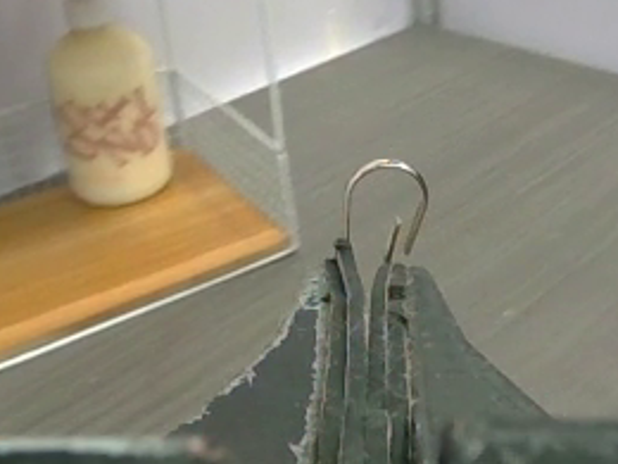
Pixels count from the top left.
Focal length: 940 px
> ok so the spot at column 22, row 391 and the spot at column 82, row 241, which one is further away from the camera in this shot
the spot at column 82, row 241
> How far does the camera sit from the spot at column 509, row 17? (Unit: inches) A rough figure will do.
39 in
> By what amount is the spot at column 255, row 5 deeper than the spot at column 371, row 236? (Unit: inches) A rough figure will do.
10 in
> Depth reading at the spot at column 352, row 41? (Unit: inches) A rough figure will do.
40 in
